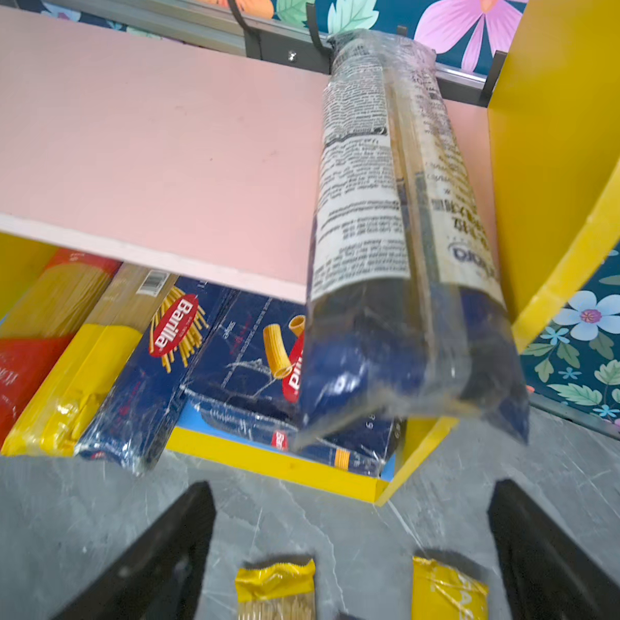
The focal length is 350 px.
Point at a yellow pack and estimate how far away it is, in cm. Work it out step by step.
Location: (447, 595)
Opposite edges: (413, 588), (488, 591)
Size in the image = √((488 - 413)² + (591 - 588)²) = 75 px
Physical size ≈ 8.6 cm
Distance = focal length · physical size / size in the image = 350 · 8.6 / 75 = 40.1 cm
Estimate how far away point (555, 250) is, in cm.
12.0
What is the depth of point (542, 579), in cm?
6.7
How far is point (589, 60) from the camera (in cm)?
12.4
